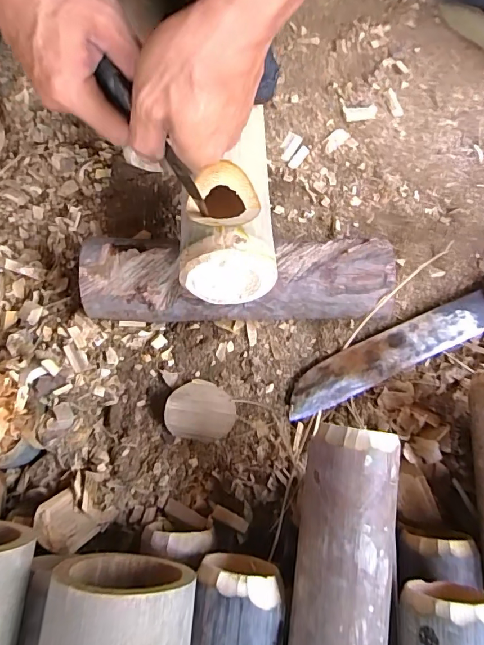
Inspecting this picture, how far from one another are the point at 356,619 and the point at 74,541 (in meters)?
0.210

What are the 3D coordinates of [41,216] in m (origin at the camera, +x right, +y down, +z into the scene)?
(-0.208, -0.110, 0.470)

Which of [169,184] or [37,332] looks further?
[169,184]

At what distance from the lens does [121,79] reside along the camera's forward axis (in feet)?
0.945

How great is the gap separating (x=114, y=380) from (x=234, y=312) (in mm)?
125

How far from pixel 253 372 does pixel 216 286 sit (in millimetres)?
100

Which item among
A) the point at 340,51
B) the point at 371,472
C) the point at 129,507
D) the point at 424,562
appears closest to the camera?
the point at 371,472

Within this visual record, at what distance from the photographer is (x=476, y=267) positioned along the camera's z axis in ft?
1.415

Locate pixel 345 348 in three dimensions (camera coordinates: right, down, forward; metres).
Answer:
(0.094, 0.023, 0.412)

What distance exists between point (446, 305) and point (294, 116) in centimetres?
25.7

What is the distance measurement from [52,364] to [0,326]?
3.24 inches

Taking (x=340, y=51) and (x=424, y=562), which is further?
(x=340, y=51)

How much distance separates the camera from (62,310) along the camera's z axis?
425 millimetres

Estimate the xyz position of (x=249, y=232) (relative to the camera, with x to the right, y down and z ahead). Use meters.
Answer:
(0.005, -0.066, 0.329)

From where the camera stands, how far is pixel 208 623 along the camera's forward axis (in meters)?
0.269

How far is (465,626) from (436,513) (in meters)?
0.095

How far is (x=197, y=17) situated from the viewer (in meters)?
0.228

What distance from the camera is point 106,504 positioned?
1.179 feet

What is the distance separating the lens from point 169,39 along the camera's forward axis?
0.234m

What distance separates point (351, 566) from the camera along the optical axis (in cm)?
26.0

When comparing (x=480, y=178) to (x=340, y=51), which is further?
(x=340, y=51)

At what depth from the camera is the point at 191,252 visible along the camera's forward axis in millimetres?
329

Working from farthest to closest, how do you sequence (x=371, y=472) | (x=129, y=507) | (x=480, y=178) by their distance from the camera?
1. (x=480, y=178)
2. (x=129, y=507)
3. (x=371, y=472)
